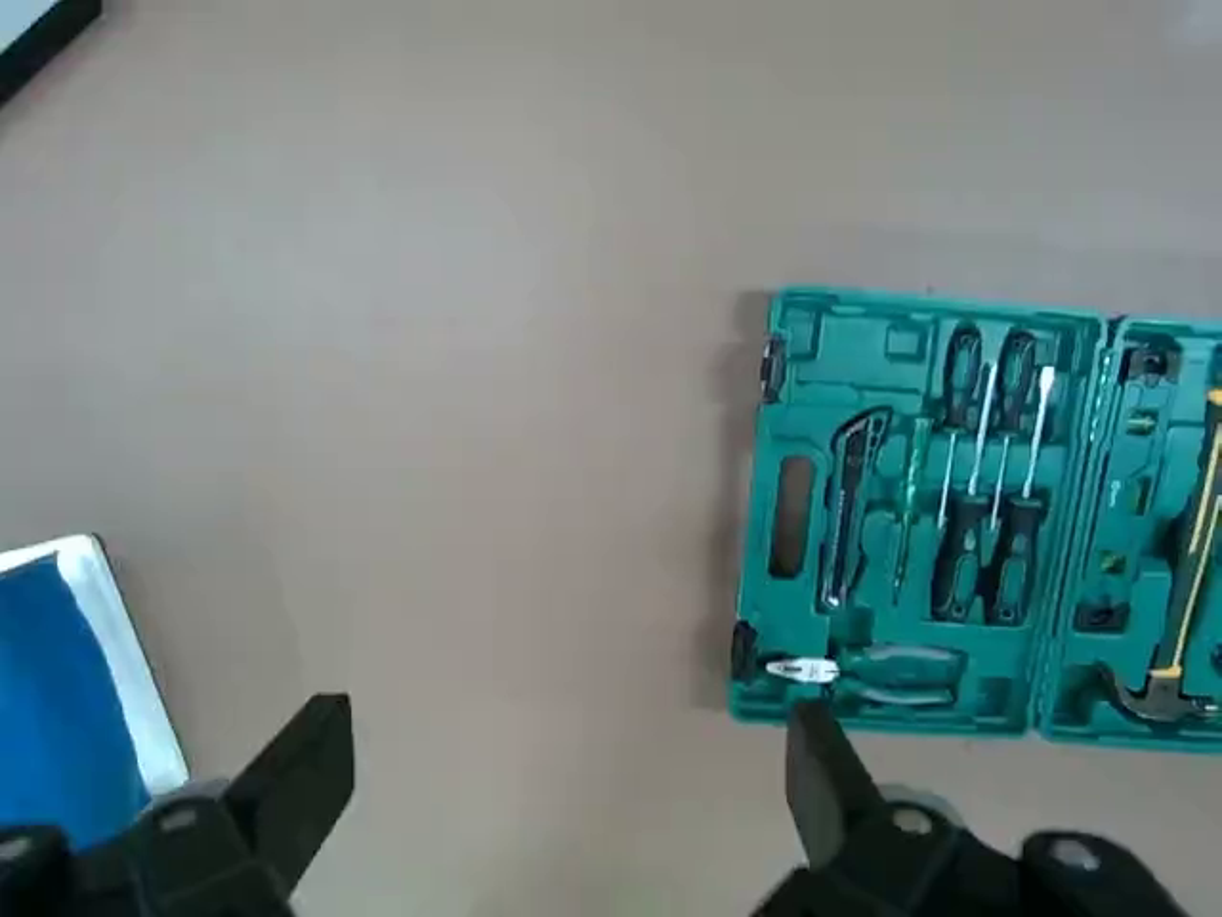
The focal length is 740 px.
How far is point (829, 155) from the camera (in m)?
0.566
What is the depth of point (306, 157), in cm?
56.6
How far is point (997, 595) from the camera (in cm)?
59.5
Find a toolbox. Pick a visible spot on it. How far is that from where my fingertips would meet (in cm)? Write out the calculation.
Where the fingertips would meet: pixel (575, 709), depth: about 15.6 cm
Toolbox: pixel (986, 482), depth: about 58.3 cm
Ahead = object depth - fingertip depth = 58.3 - 15.6 = 42.7 cm
Right of the fingertips: about 30.2 cm
Down from the fingertips: about -4.0 cm
Distance = sqrt(ahead^2 + right^2 + down^2) = sqrt(42.7^2 + 30.2^2 + (-4.0)^2) = 52.5 cm
